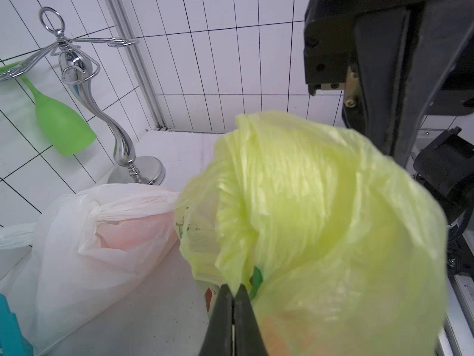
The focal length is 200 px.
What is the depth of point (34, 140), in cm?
43.4
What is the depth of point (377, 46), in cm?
9.0
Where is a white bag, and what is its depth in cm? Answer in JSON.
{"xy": [121, 216], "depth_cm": 33.6}
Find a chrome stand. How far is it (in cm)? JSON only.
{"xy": [143, 169], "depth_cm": 53.6}
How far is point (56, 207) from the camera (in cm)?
30.9
